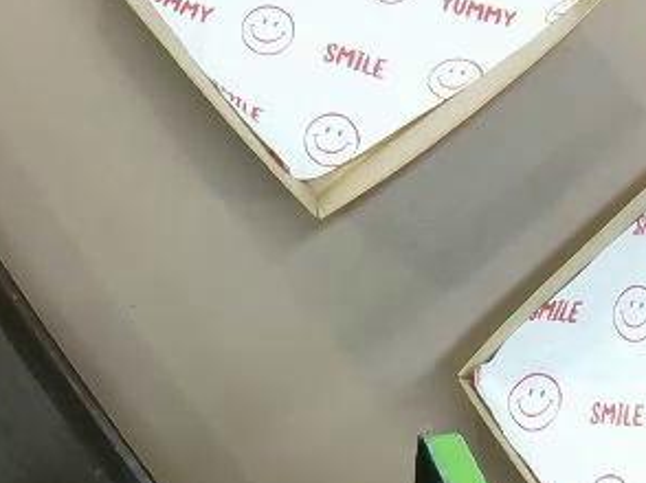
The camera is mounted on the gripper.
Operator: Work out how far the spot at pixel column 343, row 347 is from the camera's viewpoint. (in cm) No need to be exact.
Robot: 24 centimetres.
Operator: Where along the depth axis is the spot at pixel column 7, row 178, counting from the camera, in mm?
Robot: 246 millimetres.
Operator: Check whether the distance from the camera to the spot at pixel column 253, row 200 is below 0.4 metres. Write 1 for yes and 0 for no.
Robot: 1
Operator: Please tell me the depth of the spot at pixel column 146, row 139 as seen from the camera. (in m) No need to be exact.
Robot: 0.25 metres.
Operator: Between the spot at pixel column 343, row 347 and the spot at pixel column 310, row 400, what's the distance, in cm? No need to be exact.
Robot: 2 centimetres.
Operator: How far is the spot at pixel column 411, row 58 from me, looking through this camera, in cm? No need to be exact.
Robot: 26 centimetres.
